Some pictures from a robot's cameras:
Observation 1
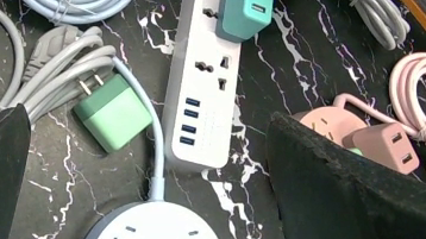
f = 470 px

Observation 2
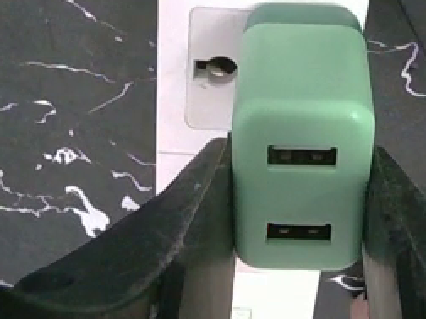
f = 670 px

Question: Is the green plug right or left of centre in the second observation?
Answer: Right.

